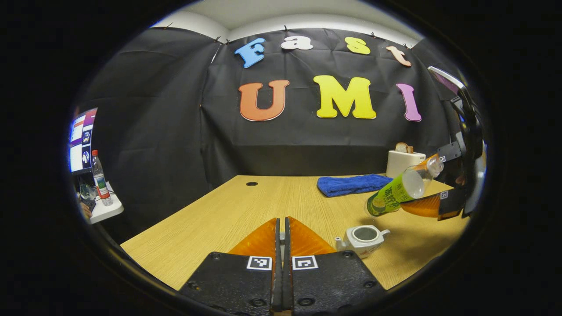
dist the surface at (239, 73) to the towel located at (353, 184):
94 centimeters.
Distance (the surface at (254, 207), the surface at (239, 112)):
60 centimeters.
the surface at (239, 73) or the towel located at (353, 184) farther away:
The surface at (239, 73).
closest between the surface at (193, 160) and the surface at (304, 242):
The surface at (304, 242).
